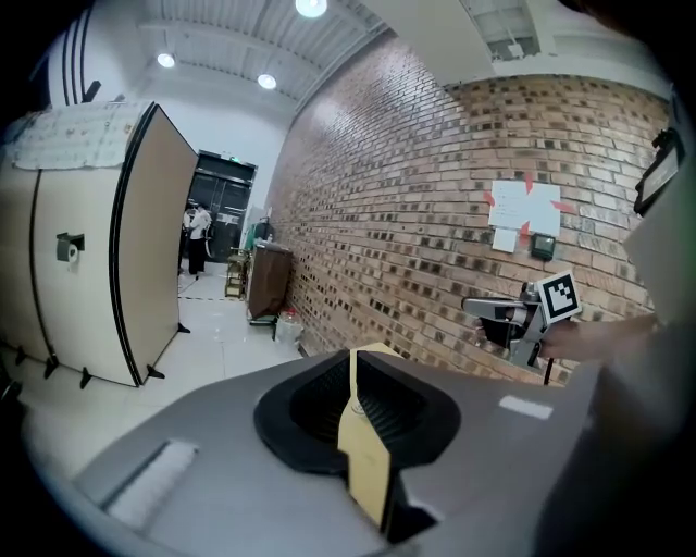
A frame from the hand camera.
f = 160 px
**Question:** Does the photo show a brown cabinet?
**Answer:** yes

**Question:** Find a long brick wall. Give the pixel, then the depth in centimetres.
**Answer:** (414,218), 84.9 cm

